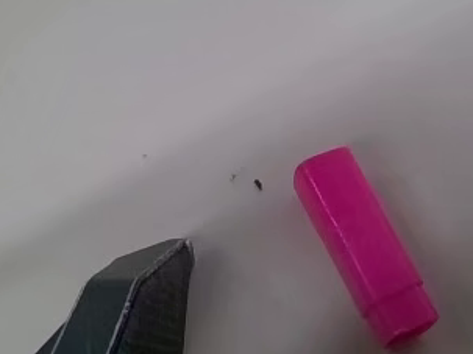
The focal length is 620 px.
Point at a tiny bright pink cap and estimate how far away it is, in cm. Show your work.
Pixel: (364, 245)
Opposite edges: (315, 154), (413, 337)
Span in the image = √((413 − 315)² + (337 − 154)²) = 208 px
Physical span ≈ 3.3 cm
Distance from the camera = focal length × physical span / span in the image = 620 × 3.3 / 208 = 9.8 cm
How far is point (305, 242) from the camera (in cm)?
11.0
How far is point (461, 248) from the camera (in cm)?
10.9
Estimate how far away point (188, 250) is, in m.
0.10
